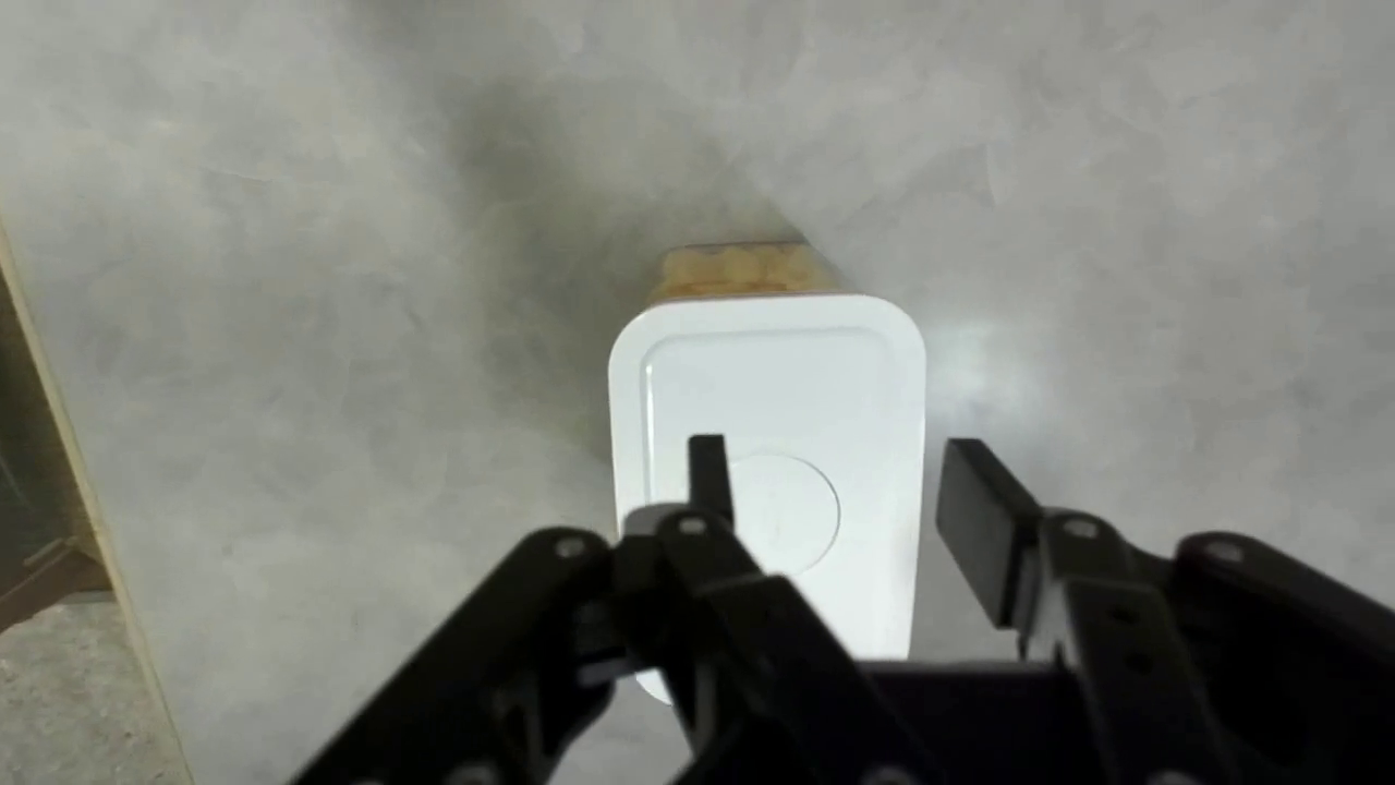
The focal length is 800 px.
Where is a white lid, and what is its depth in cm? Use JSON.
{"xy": [787, 372], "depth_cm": 26.8}
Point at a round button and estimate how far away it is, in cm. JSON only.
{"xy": [781, 492], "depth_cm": 28.3}
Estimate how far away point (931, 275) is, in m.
0.414
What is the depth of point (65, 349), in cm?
43.1
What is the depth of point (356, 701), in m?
0.513
